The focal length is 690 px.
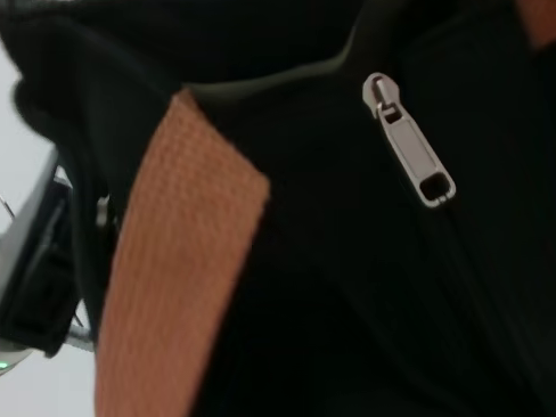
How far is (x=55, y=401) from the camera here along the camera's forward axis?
0.75 meters

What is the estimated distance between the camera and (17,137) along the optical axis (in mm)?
721

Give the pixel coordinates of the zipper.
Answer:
(408,140)

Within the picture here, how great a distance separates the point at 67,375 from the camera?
758 mm

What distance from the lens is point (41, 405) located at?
748 mm

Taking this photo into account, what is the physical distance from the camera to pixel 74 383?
761 millimetres
